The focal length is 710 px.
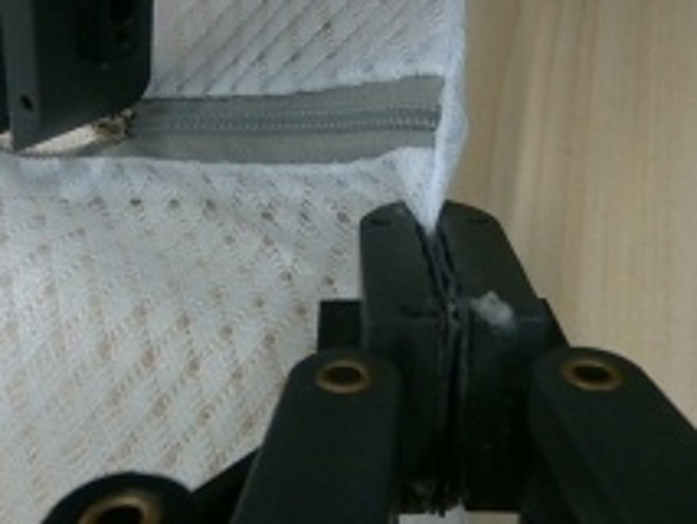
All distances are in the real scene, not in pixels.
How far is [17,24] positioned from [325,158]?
5.1cm

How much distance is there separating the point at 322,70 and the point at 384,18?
1.5 cm

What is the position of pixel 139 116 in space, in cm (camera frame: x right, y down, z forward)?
(-4.1, -2.9, 14.0)

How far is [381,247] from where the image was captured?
3.52 inches

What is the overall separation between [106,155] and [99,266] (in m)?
0.024

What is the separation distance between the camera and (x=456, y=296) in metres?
0.078

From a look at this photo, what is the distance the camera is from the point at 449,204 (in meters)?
0.100

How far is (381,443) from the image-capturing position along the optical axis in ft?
0.197

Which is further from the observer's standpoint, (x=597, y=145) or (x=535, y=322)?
(x=597, y=145)

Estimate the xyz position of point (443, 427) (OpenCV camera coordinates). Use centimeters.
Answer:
(1.0, 1.7, 7.7)

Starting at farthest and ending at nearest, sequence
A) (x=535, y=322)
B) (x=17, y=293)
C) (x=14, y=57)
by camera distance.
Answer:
(x=17, y=293), (x=14, y=57), (x=535, y=322)

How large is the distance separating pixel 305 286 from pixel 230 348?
0.068 feet

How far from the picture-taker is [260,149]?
125 millimetres

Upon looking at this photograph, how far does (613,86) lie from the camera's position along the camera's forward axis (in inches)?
5.43

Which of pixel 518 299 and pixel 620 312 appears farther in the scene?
pixel 620 312

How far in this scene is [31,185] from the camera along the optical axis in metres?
0.135

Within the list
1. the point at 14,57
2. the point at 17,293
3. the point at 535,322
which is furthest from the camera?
the point at 17,293

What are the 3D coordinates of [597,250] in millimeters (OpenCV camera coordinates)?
(44, -2, 126)

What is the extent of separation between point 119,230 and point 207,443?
0.140ft

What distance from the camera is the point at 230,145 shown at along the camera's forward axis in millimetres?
128

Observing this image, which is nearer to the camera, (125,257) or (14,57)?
(14,57)

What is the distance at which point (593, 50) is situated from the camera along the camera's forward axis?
5.58 inches

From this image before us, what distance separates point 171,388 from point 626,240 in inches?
3.27
